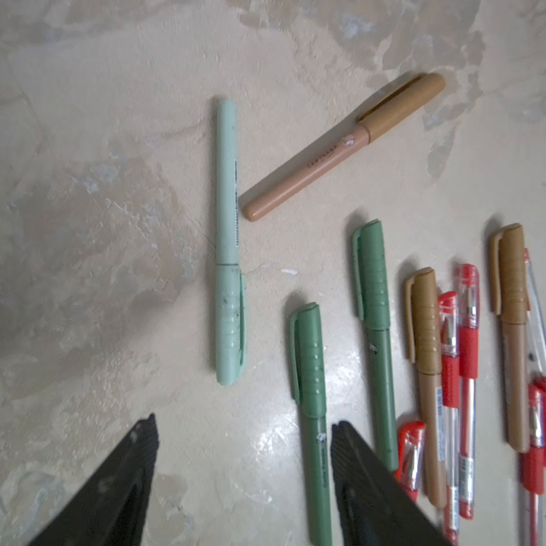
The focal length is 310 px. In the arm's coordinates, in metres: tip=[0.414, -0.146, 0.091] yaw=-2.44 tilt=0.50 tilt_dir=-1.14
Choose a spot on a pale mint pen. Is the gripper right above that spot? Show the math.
Pale mint pen: pixel (228, 212)
Where the gripper would land: (222, 371)
Offset right in the picture ~ 0.004 m
Offset up in the picture ~ 0.078 m
Picture right, in the arm's axes = (cos(yaw), sin(yaw)) = (cos(-2.44), sin(-2.44)) = (-0.764, -0.645)
Picture up, in the arm's axes = (-sin(yaw), cos(yaw)) = (0.645, -0.764)
Move = offset right * picture right + offset up * picture up = 0.004 * (-0.764, -0.645) + 0.078 * (0.645, -0.764) = (0.047, -0.062) m
Target = tip + move = (0.414, -0.146) + (0.047, -0.062) = (0.461, -0.208) m
Distance to move = sqrt(0.047**2 + (-0.062)**2) = 0.078 m
Lined up (within 0.02 m)? 0.078 >= 0.02, so no
